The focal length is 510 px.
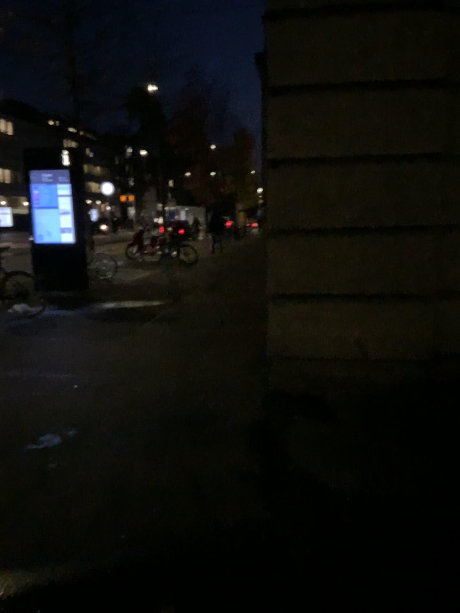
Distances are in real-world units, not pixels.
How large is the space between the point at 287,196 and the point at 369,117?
0.79 m

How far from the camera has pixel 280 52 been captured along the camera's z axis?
3.67 m

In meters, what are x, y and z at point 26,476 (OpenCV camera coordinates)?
(-1.09, 0.95, 2.76)

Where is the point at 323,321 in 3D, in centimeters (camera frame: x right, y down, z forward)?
(73, 16, 398)

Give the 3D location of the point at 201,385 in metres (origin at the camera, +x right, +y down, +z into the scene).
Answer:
(-0.23, 0.72, 4.33)

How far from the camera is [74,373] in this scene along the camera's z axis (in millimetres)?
4602

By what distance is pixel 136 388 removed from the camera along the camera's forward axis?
4234 mm

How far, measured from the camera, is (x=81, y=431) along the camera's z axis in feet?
11.0

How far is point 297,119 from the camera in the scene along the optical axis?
3.75 meters

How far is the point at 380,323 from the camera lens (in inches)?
155

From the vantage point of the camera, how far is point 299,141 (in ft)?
12.4

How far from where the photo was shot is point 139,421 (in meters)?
3.54

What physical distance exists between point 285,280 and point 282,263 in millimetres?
133

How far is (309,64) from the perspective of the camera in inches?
144
